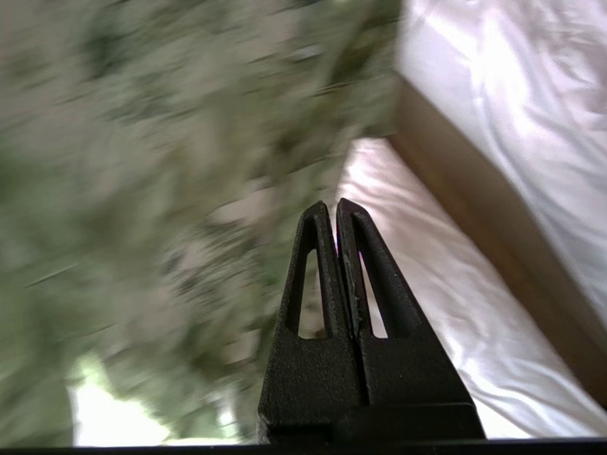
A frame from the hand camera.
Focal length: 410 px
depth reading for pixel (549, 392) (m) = 0.605
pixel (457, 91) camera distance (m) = 1.396
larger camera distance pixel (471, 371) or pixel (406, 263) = pixel (406, 263)
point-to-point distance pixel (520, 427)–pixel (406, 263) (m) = 0.293
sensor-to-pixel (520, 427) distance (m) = 0.566
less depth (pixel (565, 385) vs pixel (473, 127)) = pixel (565, 385)
